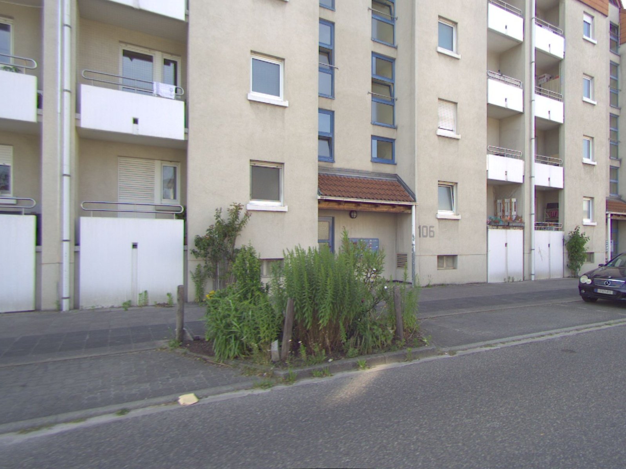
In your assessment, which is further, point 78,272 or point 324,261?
point 78,272

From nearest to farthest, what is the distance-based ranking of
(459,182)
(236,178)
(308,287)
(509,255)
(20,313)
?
(308,287)
(20,313)
(236,178)
(459,182)
(509,255)

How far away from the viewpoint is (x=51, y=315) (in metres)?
8.06

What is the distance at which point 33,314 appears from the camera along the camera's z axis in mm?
8072

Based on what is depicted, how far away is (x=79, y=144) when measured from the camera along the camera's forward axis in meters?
9.52

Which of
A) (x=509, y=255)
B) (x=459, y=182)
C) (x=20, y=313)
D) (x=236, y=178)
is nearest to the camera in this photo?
(x=20, y=313)

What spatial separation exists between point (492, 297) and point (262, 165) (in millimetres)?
7101

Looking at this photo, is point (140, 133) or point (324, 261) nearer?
point (324, 261)

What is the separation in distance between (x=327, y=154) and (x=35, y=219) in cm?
774

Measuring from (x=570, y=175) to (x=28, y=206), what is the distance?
19.6 meters

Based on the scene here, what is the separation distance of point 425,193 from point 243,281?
28.3ft

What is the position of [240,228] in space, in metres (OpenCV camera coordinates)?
(-1.86, -0.16, 10.00)

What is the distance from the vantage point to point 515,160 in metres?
15.1

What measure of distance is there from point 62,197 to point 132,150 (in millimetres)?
2285

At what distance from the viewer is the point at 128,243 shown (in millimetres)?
8880

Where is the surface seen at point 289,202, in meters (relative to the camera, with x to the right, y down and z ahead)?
(-0.64, -0.85, 10.61)

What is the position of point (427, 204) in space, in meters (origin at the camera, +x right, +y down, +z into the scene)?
(3.91, -0.97, 12.94)

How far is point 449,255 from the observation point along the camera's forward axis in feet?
44.6

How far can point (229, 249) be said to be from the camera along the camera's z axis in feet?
32.2

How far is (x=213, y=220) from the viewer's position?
9.47 meters

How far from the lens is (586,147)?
58.3ft

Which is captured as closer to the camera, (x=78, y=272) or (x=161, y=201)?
(x=78, y=272)

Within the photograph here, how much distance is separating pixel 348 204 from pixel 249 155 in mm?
3282
